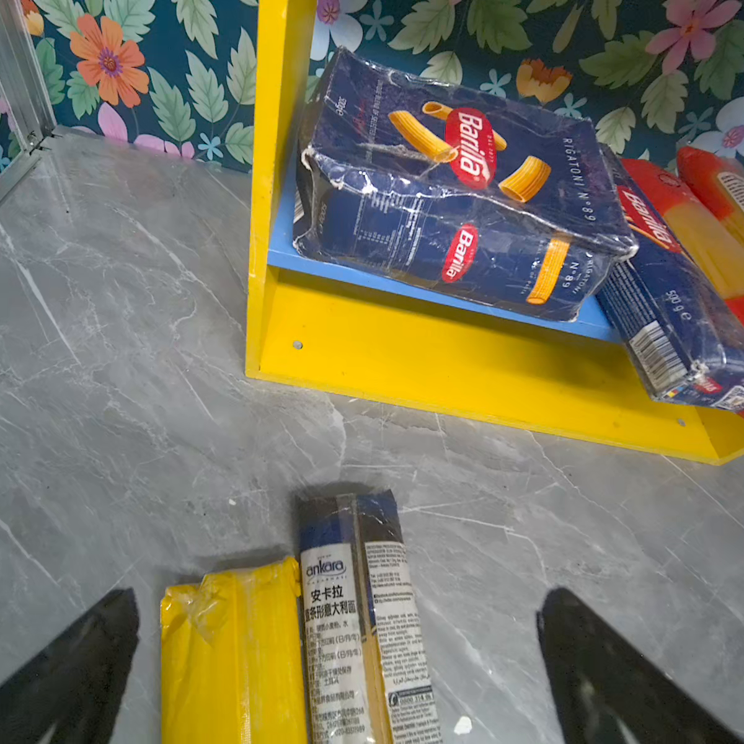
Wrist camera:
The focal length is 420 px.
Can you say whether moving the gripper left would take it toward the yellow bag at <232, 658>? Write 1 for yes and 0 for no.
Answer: 1
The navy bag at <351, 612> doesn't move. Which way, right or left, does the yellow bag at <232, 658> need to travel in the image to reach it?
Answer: Right
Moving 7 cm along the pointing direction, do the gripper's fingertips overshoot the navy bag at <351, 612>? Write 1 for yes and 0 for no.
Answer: 0
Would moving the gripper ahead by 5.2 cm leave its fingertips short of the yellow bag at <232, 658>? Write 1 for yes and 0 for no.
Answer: 1
